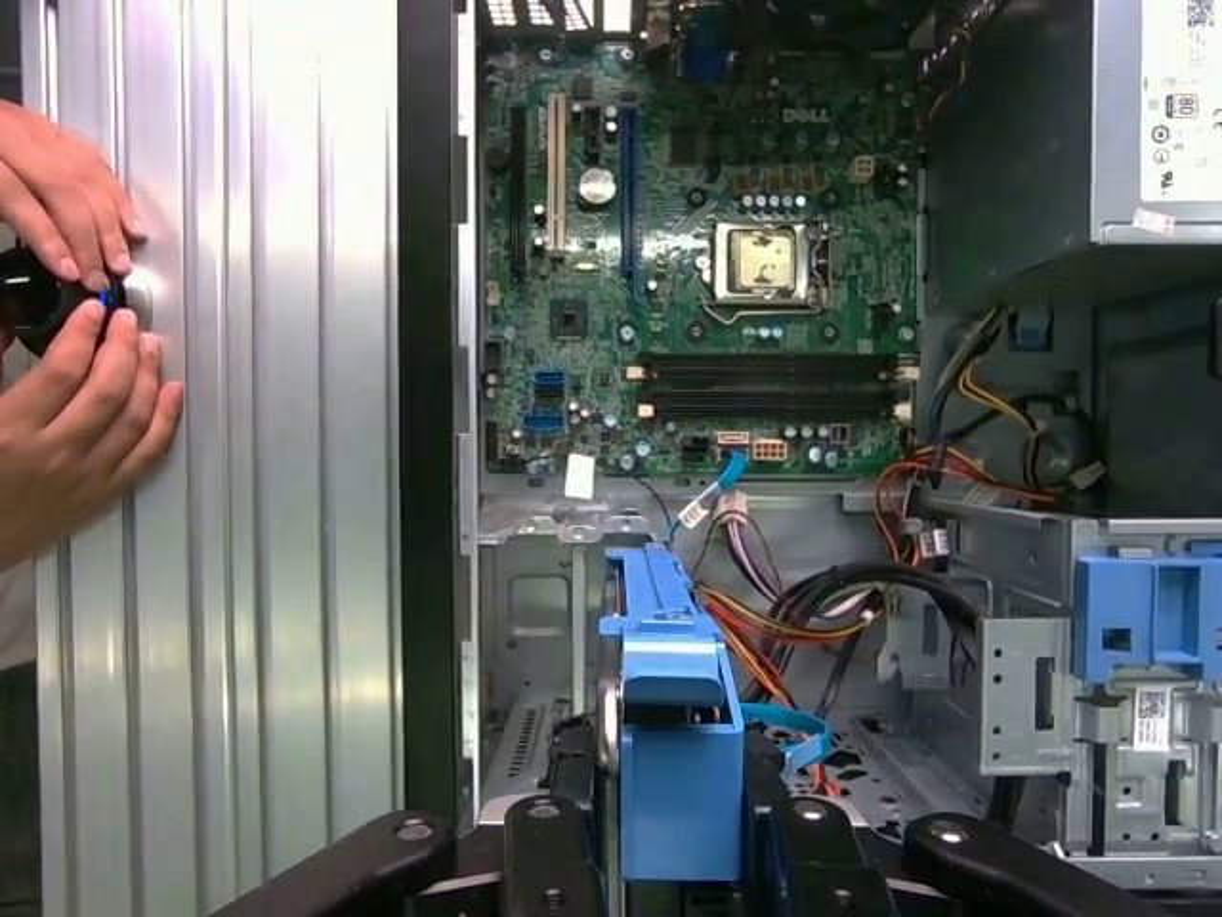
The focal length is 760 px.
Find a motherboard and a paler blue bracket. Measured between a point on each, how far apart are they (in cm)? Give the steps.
Motherboard: at (701, 281), depth ≈ 42.3 cm
Paler blue bracket: at (680, 726), depth ≈ 12.5 cm
Offset in the image plane ≈ 15.2 cm
Depth offset = 42.3 − 12.5 = 29.8 cm
Straight-line distance = √(offset in the image plane² + depth offset²) = √(15.2² + 29.8²) = 33.5 cm
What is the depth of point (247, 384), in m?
0.442
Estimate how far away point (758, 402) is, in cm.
42.1
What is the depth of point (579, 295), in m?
0.424
